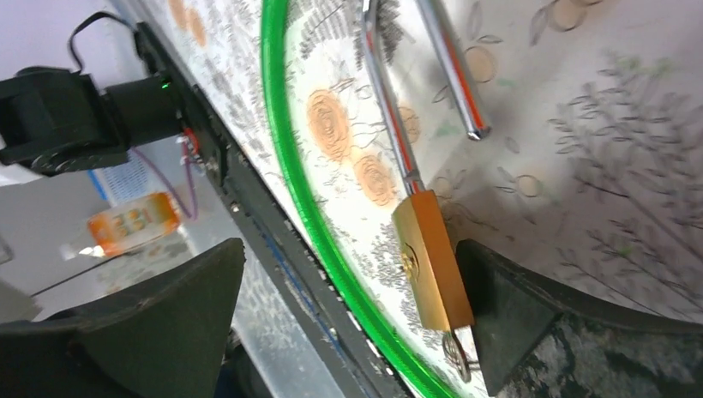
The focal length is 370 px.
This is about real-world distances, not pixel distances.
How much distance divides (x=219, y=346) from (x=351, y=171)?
11.2cm

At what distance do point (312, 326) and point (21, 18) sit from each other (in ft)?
1.940

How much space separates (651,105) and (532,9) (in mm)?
39

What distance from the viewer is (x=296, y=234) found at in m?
0.301

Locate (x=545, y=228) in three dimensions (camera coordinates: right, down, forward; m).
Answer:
(0.065, 0.010, 0.124)

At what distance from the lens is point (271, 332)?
498 mm

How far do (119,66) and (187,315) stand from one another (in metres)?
0.662

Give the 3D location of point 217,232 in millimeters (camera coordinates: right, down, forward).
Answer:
(-193, 49, 532)

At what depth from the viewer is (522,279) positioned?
0.099 metres

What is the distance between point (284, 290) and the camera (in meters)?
0.371

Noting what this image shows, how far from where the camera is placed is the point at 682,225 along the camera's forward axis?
0.305ft

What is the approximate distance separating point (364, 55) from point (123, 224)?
68.8cm

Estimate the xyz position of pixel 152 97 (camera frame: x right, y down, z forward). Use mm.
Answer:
(-195, -100, 362)

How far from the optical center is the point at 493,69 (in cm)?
11.7

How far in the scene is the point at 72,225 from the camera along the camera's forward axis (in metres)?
1.942

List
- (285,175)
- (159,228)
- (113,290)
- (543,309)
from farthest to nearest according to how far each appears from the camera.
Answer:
(113,290), (159,228), (285,175), (543,309)

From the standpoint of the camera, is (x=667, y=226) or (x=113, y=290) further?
(x=113, y=290)

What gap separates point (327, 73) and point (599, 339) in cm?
15.9

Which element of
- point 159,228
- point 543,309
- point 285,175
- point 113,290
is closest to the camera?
point 543,309

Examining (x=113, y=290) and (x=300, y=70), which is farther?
(x=113, y=290)

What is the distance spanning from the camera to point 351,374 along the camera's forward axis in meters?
0.316

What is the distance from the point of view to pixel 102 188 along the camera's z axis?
77.6 centimetres

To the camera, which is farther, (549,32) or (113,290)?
(113,290)
